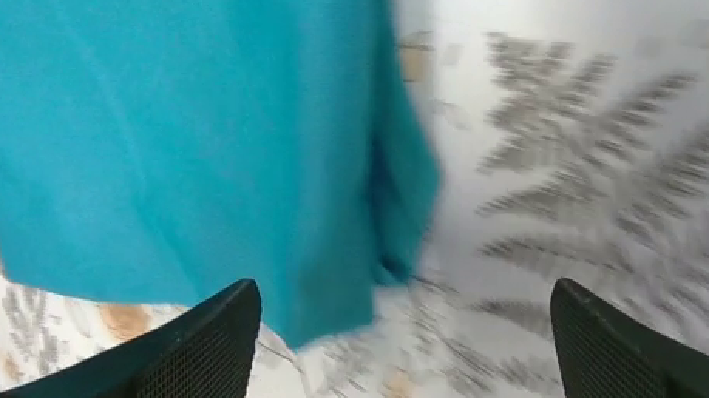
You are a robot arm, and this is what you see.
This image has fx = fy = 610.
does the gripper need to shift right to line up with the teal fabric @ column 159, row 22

No

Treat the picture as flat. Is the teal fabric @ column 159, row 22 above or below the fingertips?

Above

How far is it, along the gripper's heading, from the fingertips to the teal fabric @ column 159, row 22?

9.4 centimeters

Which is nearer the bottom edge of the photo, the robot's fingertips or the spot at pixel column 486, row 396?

The spot at pixel column 486, row 396

